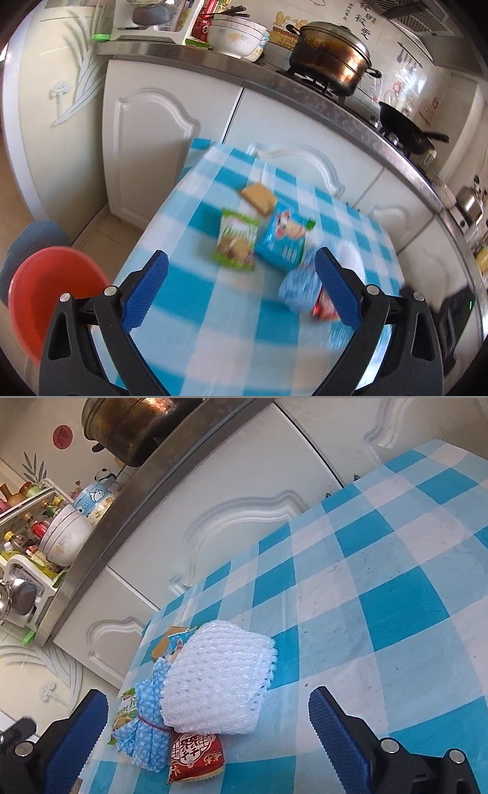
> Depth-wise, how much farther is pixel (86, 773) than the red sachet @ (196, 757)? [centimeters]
About 10.4 cm.
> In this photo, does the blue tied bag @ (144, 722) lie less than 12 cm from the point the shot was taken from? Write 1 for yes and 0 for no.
0
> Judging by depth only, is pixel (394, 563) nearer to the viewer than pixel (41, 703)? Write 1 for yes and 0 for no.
1
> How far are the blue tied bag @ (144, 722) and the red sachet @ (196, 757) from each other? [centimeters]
About 5.6 cm.
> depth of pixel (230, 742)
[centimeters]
About 17.6 cm.
